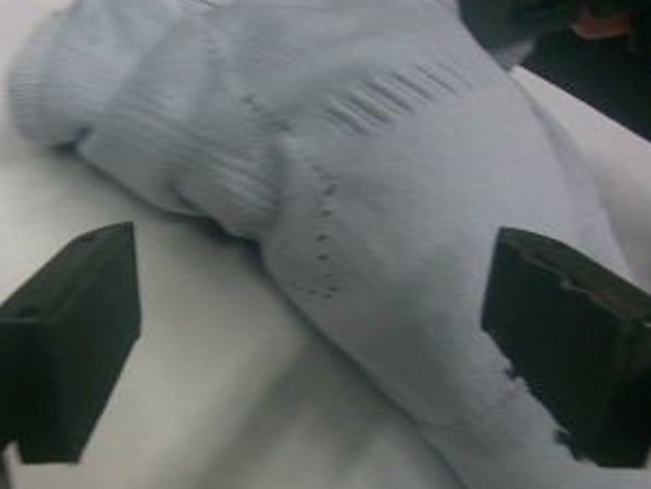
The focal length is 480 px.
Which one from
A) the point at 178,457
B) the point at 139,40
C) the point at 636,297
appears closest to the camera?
the point at 636,297

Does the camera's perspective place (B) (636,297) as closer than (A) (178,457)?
Yes

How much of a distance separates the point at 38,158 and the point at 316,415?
0.157m

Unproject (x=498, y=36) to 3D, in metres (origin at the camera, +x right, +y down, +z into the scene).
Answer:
(0.066, -0.080, 0.191)

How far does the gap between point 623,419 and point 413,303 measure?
81mm

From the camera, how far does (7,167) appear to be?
0.185 meters

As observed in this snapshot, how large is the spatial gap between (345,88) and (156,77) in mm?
67

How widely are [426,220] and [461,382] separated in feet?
0.169

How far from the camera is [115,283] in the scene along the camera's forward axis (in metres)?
0.081

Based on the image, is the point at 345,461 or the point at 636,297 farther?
the point at 345,461

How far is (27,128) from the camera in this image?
0.169m

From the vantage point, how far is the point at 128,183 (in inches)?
7.04

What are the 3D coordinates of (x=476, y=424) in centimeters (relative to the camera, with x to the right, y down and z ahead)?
(4.7, 5.6, 15.6)

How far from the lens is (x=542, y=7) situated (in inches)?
7.38

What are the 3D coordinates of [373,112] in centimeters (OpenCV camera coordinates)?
(1.5, -4.2, 15.6)

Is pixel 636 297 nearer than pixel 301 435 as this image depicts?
Yes

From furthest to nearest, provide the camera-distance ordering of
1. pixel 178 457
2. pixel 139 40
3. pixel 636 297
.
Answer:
1. pixel 139 40
2. pixel 178 457
3. pixel 636 297

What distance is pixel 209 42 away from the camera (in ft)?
0.543

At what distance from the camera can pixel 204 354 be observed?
16.7cm

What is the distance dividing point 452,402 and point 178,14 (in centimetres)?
16.8

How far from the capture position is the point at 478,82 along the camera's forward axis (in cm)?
16.3

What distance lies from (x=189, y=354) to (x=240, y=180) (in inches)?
2.52

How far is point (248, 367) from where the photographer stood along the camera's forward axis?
17.1 centimetres
